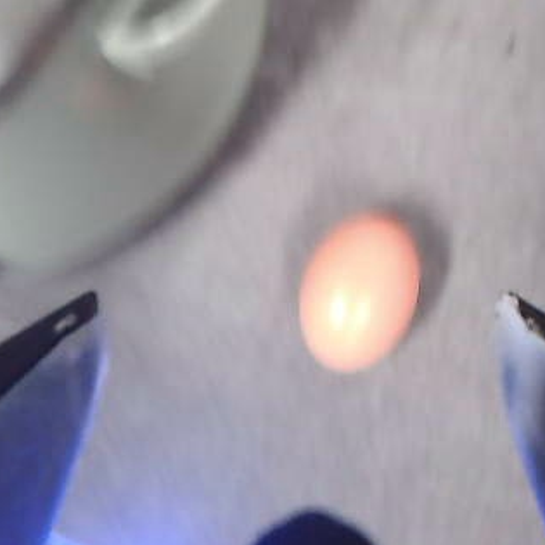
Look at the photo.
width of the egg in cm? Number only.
4.6
